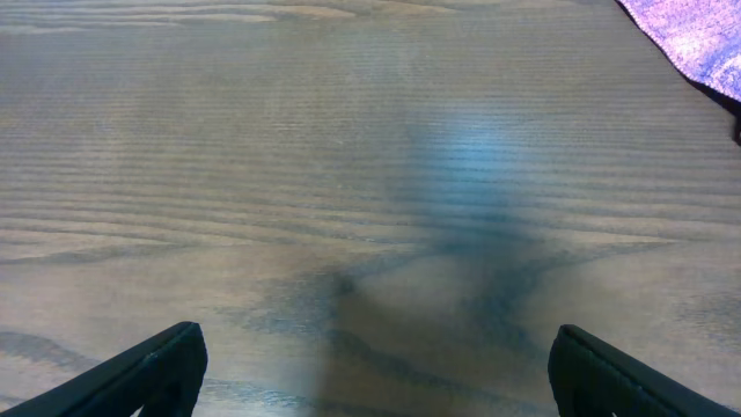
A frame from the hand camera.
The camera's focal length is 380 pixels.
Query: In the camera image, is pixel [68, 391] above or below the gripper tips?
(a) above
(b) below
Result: (b)
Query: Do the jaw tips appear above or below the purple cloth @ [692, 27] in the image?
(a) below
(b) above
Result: (a)
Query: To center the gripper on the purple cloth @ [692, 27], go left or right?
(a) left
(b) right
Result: (b)
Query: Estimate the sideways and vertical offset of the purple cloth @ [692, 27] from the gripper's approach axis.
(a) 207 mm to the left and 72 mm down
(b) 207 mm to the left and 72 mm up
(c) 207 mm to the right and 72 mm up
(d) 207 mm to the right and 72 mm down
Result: (c)
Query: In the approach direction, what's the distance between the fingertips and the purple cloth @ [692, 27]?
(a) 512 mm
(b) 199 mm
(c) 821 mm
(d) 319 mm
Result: (b)
